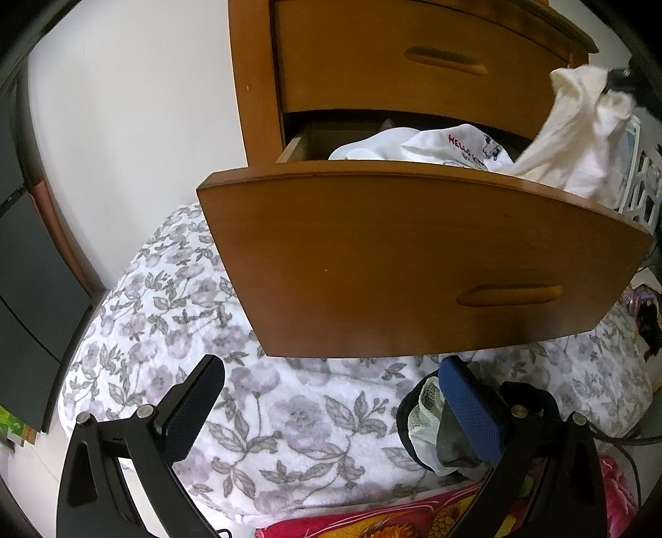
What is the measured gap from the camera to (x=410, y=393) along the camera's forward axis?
10.76 inches

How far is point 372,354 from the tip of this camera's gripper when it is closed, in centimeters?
7.2

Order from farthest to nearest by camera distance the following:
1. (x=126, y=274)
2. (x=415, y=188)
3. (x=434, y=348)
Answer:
(x=126, y=274), (x=434, y=348), (x=415, y=188)

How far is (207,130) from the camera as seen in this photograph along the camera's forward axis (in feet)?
1.851

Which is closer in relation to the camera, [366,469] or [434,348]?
[434,348]

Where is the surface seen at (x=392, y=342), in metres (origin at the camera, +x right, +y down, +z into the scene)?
(0.046, 0.042, 0.179)

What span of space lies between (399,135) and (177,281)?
46.1cm

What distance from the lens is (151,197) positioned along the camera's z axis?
2.313 ft

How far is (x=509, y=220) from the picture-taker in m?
0.101

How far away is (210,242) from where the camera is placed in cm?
52.5

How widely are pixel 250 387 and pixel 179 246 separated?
41.5 cm

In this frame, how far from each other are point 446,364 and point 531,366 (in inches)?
12.71

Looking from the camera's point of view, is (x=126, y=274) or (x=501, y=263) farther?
(x=126, y=274)

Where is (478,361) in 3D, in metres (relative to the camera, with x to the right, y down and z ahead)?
(0.210, 0.109, 0.303)

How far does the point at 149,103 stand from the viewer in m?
0.468

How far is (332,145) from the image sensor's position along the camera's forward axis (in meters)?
0.341

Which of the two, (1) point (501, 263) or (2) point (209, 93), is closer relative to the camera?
(1) point (501, 263)

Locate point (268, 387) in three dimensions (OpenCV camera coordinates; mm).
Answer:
(-78, 132, 298)

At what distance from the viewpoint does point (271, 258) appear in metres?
0.126

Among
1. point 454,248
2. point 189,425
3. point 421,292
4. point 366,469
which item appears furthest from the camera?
point 366,469

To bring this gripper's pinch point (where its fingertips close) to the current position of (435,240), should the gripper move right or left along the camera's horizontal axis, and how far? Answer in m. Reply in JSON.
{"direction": "right", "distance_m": 0.051}

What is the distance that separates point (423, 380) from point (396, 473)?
0.386 feet

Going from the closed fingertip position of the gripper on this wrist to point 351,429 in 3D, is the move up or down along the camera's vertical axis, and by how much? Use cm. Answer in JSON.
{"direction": "down", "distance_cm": 13.2}

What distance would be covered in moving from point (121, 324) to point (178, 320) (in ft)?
0.491

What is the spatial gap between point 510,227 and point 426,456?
0.734 feet

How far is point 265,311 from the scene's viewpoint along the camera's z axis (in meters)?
0.156

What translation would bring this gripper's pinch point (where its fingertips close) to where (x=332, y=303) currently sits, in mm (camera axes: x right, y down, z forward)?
(2, -24, 18)
